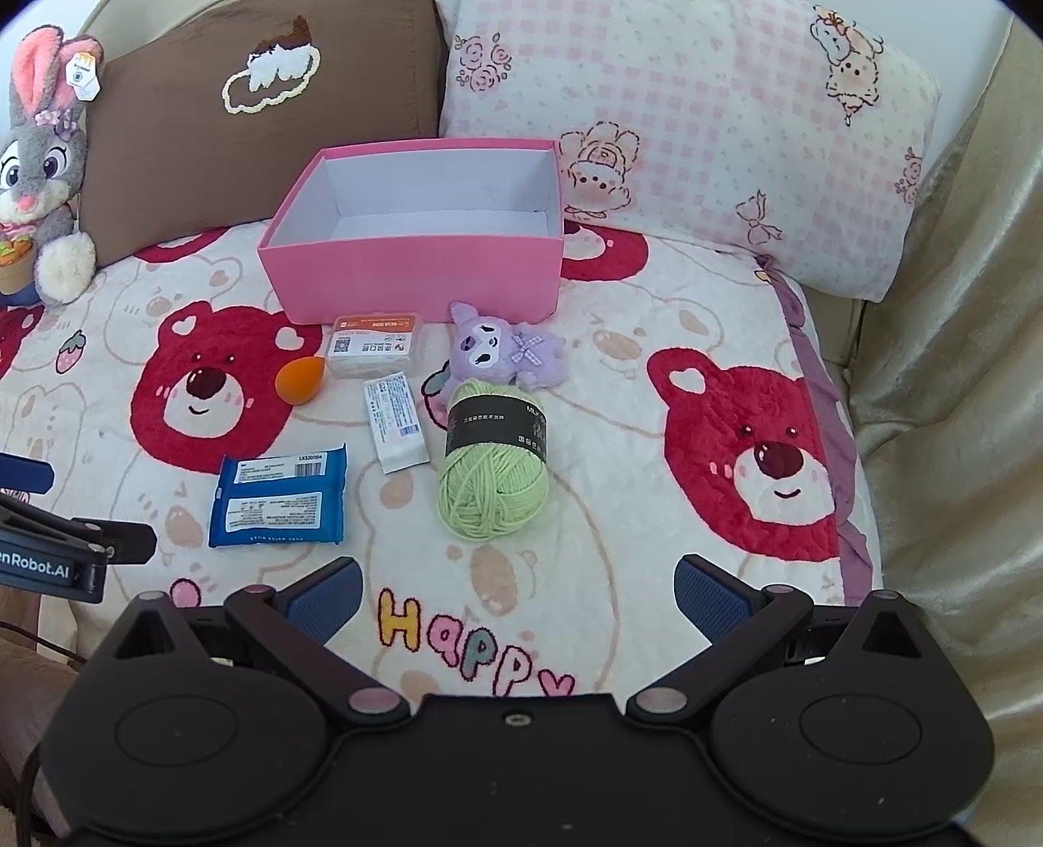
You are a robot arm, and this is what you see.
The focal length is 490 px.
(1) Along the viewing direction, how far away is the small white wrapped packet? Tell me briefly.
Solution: Close to 15.5 inches.
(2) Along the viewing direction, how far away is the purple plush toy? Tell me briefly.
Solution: Close to 16.2 inches.
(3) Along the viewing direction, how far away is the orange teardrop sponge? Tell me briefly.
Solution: Close to 16.0 inches.
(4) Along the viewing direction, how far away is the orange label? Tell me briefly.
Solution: Close to 16.7 inches.
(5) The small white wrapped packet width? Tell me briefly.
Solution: Something like 1.6 inches.
